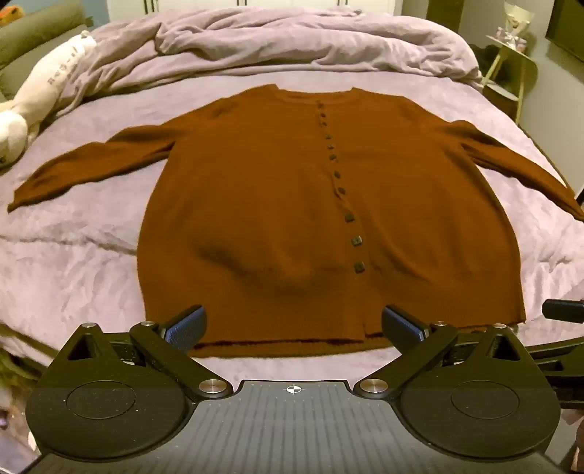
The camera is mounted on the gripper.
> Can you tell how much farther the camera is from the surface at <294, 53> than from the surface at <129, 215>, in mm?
314 mm
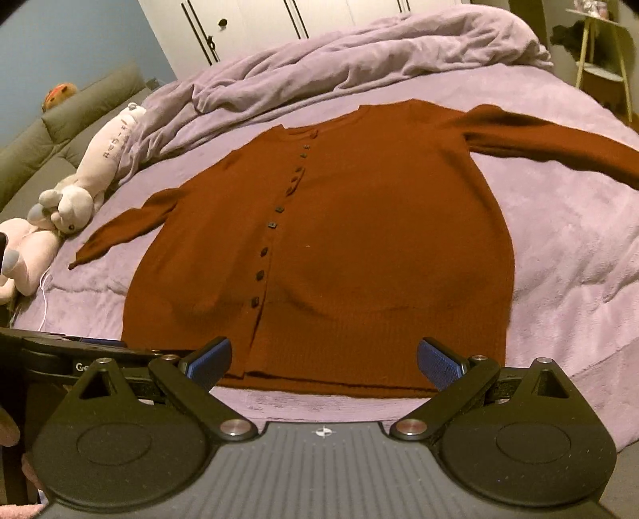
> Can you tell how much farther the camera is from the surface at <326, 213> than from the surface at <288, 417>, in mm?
112 mm
